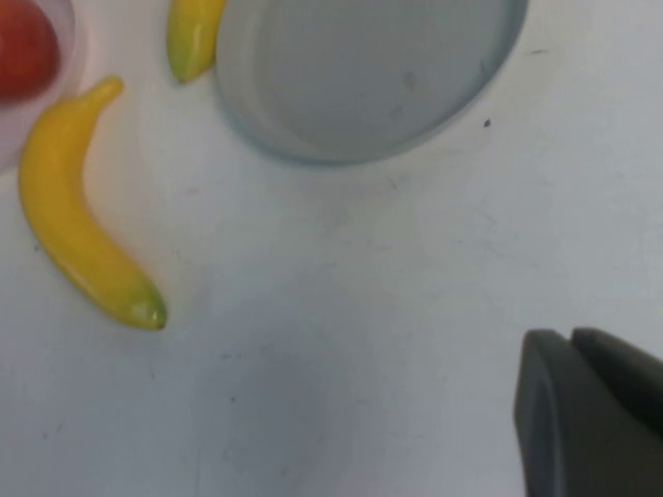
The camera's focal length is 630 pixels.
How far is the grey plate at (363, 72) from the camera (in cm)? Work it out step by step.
Physical size ≈ 17.2 cm
Opposite edges: (217, 82), (487, 82)
Size in the image = 487 - 217 = 270 px
Depth = focal length * physical size / size in the image = 630 * 17.2 / 270 = 40.1 cm
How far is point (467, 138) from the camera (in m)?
0.347
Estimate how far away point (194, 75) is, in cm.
41.4
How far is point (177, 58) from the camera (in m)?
0.407
